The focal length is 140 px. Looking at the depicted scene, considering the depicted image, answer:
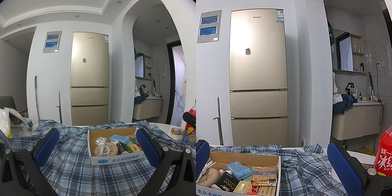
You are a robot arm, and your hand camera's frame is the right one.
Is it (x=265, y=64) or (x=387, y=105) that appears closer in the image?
(x=265, y=64)

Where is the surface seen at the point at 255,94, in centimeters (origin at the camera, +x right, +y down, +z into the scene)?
(-34.1, -2.9, 119.8)

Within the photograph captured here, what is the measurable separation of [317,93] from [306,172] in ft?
3.719

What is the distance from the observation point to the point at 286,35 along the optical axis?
1.747m

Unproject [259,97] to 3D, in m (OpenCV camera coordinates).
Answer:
(-0.302, -0.008, 1.207)

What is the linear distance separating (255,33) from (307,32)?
57.4 centimetres

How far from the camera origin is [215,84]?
1560 millimetres

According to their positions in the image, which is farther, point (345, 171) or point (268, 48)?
point (268, 48)

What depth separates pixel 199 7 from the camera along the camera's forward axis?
4.641 feet

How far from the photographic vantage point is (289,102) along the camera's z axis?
1817 mm

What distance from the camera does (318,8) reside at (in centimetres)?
136.6

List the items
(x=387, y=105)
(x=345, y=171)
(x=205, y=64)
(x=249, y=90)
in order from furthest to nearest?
(x=387, y=105) > (x=205, y=64) > (x=249, y=90) > (x=345, y=171)

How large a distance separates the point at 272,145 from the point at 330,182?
1.151 ft

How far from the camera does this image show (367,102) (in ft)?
4.939

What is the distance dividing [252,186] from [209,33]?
1955mm

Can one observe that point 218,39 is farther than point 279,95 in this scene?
Yes

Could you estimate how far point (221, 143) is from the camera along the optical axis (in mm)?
1319

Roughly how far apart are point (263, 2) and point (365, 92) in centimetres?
204.2

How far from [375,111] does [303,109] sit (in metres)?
0.950

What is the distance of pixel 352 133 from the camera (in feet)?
4.986

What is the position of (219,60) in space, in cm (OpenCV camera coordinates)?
(-93.1, -48.6, 155.8)

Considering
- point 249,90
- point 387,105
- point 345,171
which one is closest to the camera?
point 345,171

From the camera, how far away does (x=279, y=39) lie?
3.991 feet
